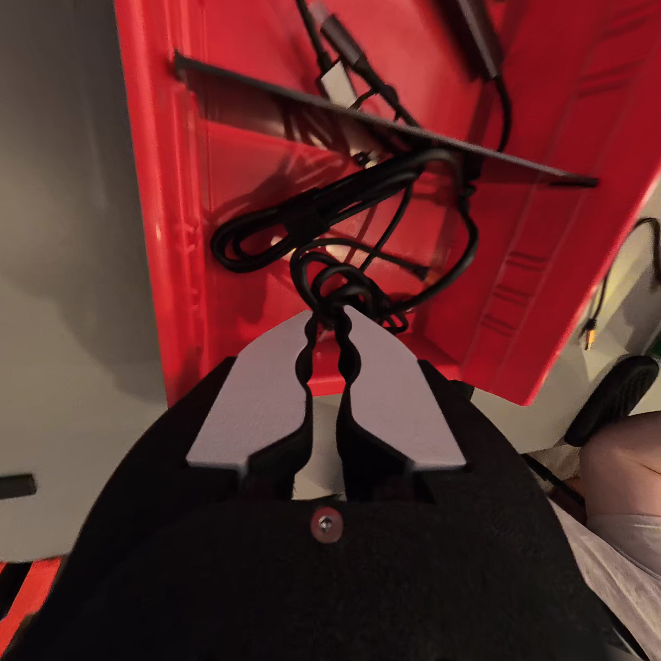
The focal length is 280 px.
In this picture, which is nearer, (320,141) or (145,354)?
(320,141)

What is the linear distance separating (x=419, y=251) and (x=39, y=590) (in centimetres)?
128.0

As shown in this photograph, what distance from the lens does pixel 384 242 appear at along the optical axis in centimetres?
19.2

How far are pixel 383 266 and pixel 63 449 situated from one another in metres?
0.269

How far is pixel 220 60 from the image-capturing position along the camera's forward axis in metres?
0.136

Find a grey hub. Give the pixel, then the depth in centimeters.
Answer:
(336, 82), 14.1 centimeters

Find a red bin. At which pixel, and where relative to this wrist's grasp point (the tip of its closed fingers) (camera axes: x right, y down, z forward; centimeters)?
[171,214], offset (-4.6, -2.6, -6.1)

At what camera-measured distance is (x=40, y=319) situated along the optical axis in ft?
0.524

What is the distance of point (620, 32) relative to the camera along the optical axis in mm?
136

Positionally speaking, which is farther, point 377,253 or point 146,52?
point 377,253

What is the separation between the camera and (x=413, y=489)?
61 millimetres

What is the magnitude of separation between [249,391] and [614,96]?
22.2 cm

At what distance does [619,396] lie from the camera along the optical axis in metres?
0.449

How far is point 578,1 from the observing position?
14.8 centimetres

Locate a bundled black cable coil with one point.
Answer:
(343,286)

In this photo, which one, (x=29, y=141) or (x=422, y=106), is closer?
(x=29, y=141)

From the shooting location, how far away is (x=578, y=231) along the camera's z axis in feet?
0.513

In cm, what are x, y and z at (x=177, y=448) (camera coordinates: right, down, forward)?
(-3.6, 2.8, 6.6)

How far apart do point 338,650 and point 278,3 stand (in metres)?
0.223

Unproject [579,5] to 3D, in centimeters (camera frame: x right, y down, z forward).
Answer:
(13.3, -17.3, 14.8)

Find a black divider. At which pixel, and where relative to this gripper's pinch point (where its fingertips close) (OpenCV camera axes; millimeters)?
[375,121], offset (17, -64, -47)
